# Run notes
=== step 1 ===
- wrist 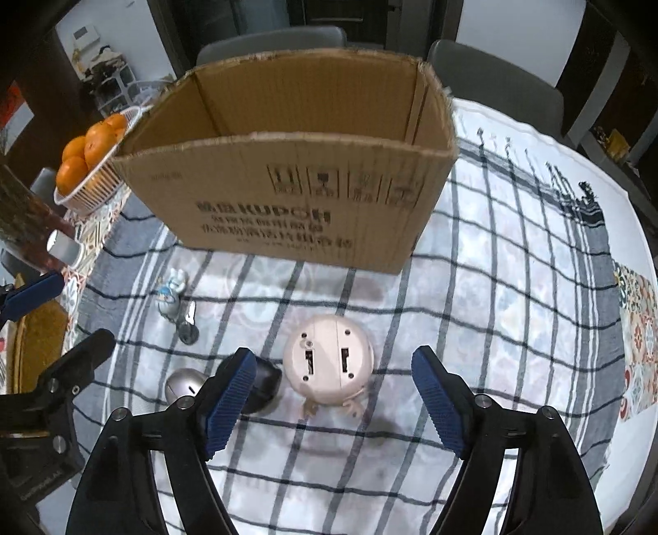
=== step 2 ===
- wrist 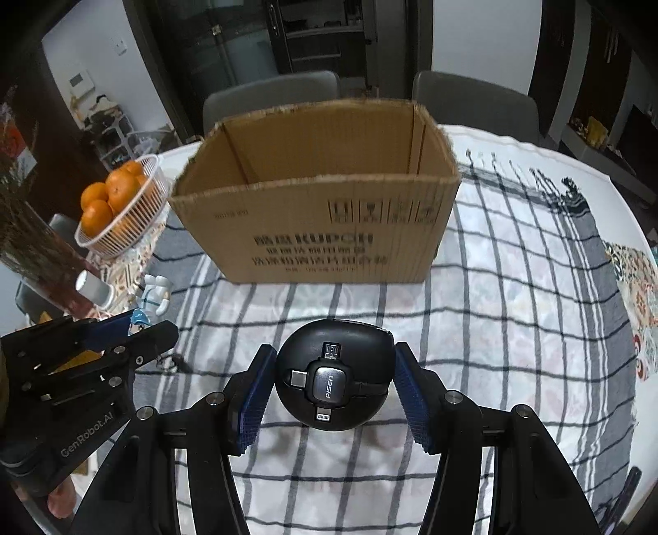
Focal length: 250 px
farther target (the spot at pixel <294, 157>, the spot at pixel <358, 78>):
the spot at pixel <358, 78>
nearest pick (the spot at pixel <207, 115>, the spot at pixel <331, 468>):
the spot at pixel <331, 468>
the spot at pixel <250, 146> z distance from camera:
27.4 centimetres
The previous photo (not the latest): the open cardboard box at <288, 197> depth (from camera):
14.4 centimetres
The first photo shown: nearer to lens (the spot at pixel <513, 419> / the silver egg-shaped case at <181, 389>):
the spot at pixel <513, 419>
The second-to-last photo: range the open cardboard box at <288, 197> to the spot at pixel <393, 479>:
24.1 centimetres
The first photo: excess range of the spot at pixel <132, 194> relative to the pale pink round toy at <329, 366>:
11.0 centimetres
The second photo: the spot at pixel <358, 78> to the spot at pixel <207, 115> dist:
277.2 centimetres
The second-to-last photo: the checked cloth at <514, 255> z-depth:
24.0 centimetres
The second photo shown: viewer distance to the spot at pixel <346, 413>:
10.0 centimetres
